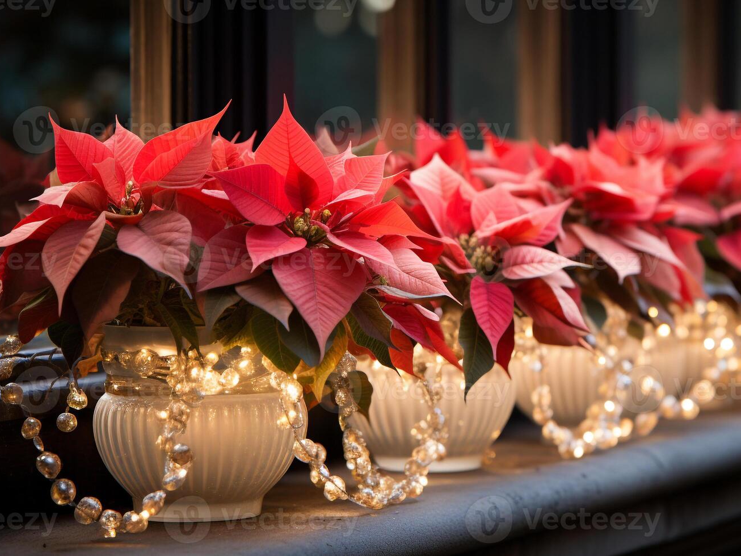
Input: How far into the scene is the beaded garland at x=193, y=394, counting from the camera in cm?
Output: Around 102.7 cm.
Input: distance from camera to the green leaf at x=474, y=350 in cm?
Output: Around 115.3 cm.
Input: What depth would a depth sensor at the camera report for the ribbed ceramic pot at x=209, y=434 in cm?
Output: Around 106.6 cm.
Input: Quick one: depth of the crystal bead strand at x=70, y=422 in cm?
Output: Around 101.9 cm.
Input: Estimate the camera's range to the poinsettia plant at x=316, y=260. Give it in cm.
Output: Around 101.1 cm.
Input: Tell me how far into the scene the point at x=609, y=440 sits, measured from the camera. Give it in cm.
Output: Around 140.6 cm.
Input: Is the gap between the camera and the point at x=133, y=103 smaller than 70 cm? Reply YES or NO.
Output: NO.
